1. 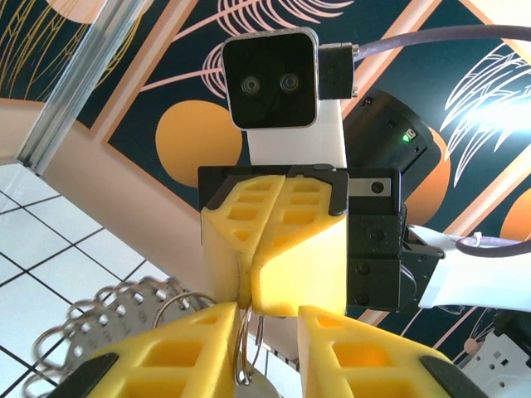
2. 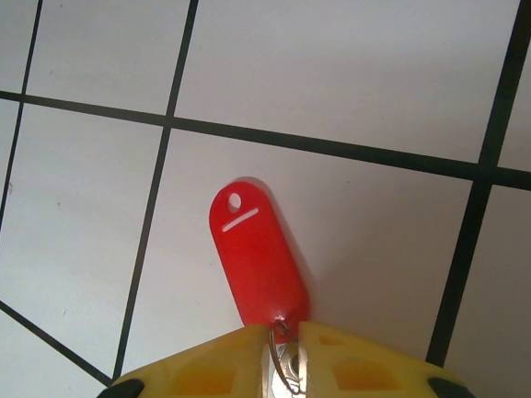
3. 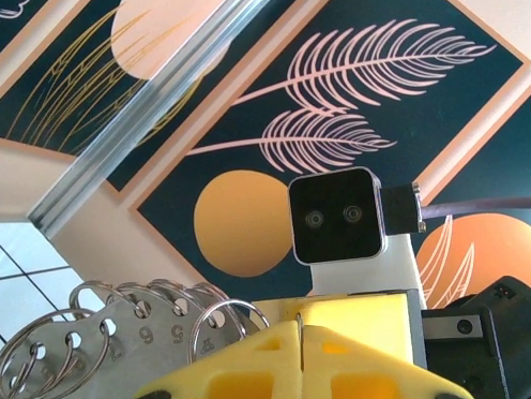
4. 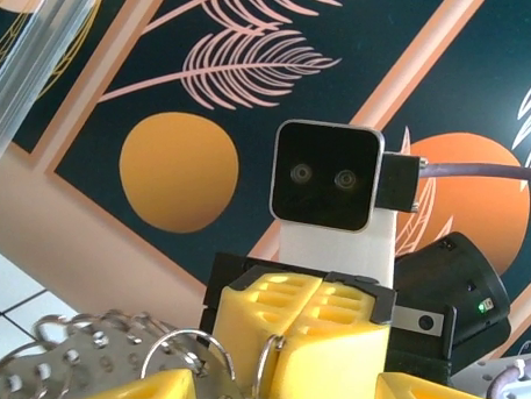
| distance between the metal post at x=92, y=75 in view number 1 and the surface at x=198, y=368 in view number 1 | 0.710m |
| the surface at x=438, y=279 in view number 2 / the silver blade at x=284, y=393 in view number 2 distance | 0.052m |
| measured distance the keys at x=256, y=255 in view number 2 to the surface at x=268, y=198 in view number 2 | 0.017m |
